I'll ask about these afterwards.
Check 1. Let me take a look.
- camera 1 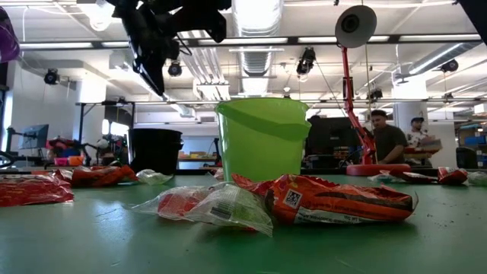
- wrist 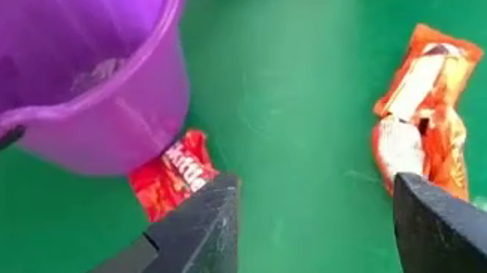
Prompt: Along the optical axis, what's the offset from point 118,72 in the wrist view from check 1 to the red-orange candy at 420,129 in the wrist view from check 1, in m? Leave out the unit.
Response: 0.080

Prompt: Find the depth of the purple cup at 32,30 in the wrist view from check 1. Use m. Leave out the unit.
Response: 0.359

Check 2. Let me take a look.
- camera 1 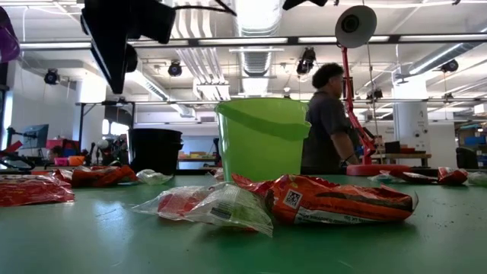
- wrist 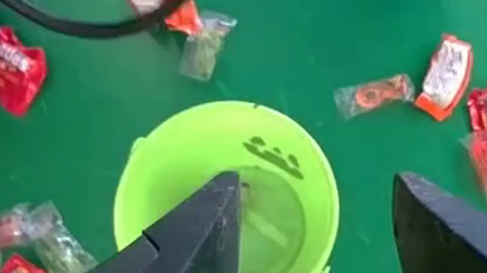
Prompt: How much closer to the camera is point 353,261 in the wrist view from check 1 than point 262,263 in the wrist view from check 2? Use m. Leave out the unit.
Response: 0.101

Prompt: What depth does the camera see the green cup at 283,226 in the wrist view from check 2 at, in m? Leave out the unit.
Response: 0.422

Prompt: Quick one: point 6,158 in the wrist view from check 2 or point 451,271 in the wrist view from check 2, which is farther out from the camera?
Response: point 6,158 in the wrist view from check 2

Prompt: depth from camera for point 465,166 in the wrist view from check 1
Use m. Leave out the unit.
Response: 0.326

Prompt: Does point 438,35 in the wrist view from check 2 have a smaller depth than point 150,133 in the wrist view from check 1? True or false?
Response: false

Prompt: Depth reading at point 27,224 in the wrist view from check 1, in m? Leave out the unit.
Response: 0.365

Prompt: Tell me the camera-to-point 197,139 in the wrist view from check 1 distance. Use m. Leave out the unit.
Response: 0.355

